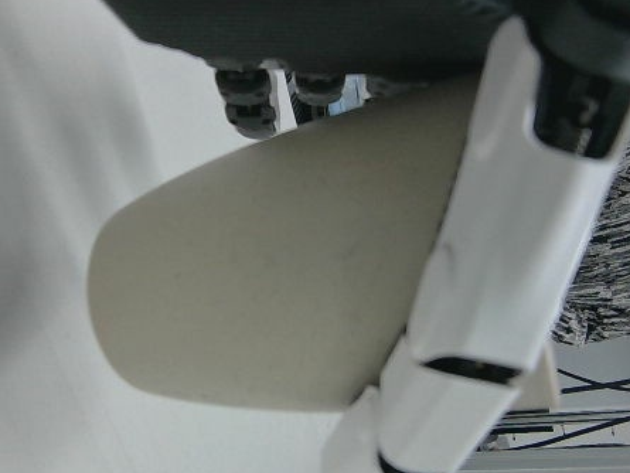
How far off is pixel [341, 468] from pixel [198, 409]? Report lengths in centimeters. The distance is about 23.5 cm.
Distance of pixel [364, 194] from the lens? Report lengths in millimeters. Maybe 115 mm.
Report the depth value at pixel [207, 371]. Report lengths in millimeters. It's about 131 mm away.
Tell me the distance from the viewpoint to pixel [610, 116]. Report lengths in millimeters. Close to 74 mm.
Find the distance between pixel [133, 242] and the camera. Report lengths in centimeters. Estimated at 14.0 cm.
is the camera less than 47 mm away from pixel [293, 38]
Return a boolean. false
